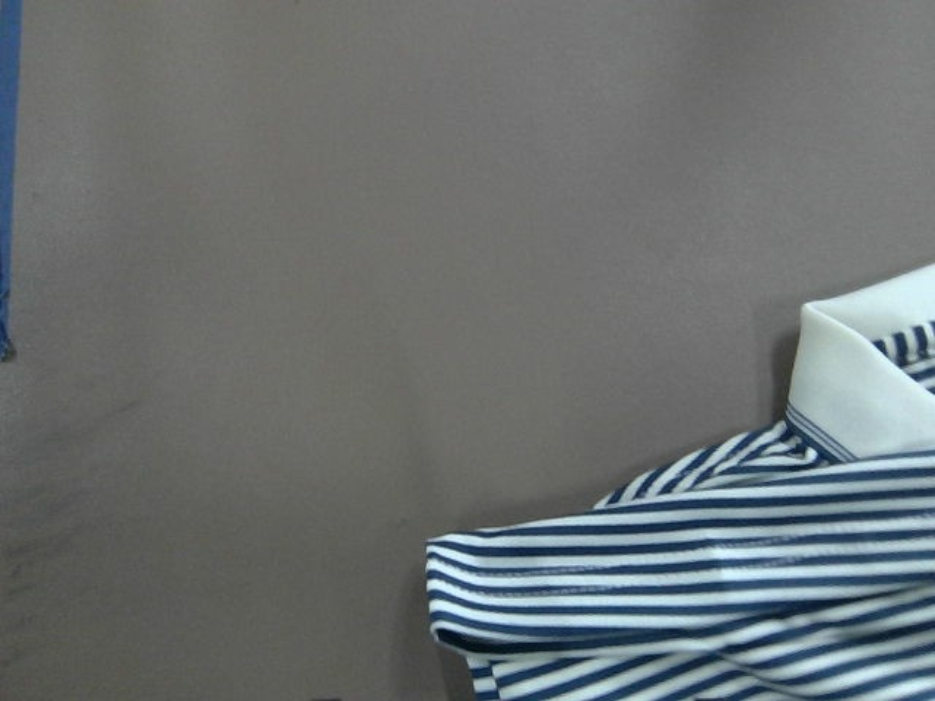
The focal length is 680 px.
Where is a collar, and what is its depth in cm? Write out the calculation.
Pixel: (855, 405)
Edge pixels: (861, 289), (861, 457)
Size in the image = 457 − 289 = 168 px
Physical size ≈ 6.1 cm
Depth = focal length × physical size / size in the image = 680 × 6.1 / 168 = 24.7 cm
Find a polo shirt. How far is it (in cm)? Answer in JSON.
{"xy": [757, 568], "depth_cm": 21.0}
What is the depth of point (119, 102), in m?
0.280
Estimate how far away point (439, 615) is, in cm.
20.5
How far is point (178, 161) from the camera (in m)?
0.271
